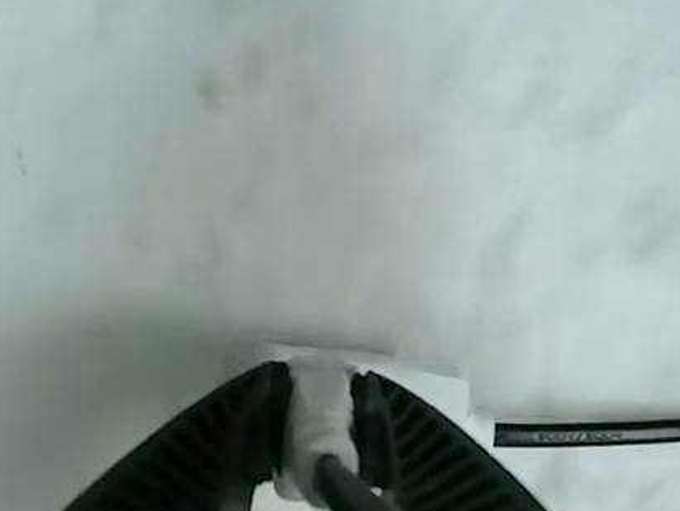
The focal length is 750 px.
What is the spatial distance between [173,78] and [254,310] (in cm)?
5.9

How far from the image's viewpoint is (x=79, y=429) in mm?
166

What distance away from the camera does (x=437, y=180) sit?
181 millimetres

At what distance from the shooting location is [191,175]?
0.177 metres

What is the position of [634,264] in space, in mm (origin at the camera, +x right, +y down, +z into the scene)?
(70, 2, 178)

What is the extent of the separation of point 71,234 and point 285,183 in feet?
0.167

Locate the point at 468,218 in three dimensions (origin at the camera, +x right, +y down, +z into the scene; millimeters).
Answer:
(31, -9, 179)

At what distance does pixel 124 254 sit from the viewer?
17.3 centimetres

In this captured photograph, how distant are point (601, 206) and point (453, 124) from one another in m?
0.041

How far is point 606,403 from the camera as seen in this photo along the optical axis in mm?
173

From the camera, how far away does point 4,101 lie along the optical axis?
0.177 meters

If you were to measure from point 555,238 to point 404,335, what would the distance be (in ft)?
0.143

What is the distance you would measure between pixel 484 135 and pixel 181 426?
10.8cm

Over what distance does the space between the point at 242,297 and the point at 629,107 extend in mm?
105

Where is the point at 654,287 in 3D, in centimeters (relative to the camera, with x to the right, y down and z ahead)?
(7.4, 0.8, 17.7)

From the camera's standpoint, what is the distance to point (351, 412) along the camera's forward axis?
120 millimetres

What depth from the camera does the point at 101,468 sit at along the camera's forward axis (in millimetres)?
165

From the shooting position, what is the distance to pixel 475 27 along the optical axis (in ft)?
0.615
